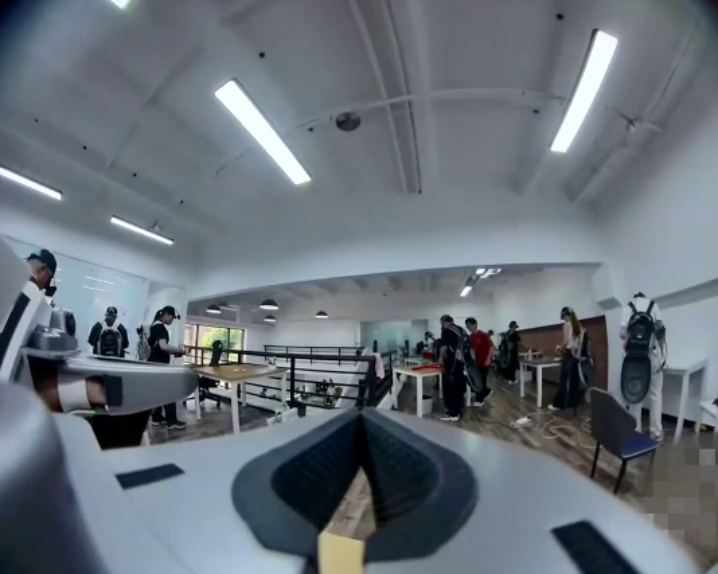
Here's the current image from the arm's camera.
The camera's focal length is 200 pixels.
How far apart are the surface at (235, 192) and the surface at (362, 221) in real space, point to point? ~8.0ft
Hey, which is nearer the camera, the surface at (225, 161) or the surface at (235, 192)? the surface at (225, 161)
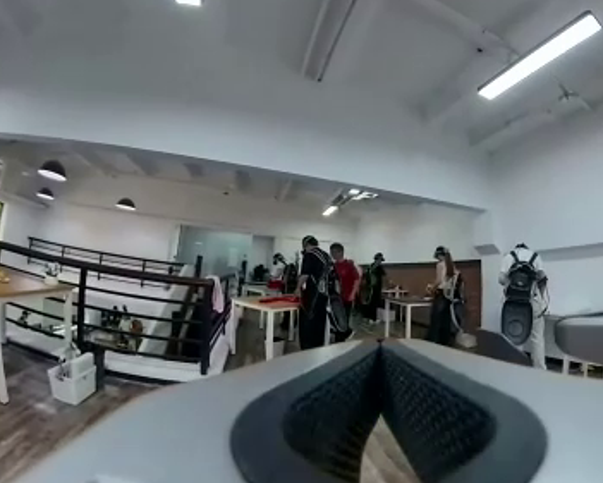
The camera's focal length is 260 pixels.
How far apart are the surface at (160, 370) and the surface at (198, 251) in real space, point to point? ~13.7ft
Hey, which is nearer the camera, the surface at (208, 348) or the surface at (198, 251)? the surface at (208, 348)
